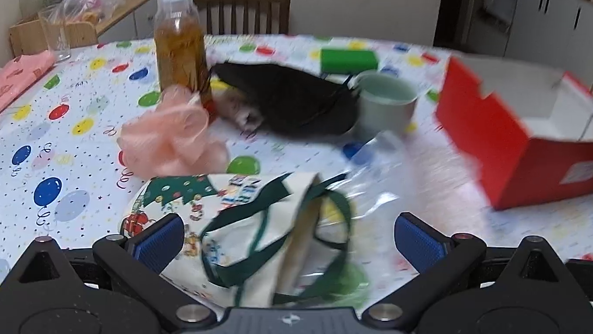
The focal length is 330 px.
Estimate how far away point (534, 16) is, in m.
1.773
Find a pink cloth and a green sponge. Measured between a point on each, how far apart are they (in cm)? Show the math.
Pink cloth: pixel (167, 141), depth ≈ 30.2 cm
Green sponge: pixel (335, 60), depth ≈ 55.6 cm
Offset in the image plane ≈ 24.1 cm
Depth offset = 55.6 - 30.2 = 25.4 cm
Distance = √(offset in the image plane² + depth offset²) = √(24.1² + 25.4²) = 35.0 cm
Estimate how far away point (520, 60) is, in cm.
202.5
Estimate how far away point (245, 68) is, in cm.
43.1
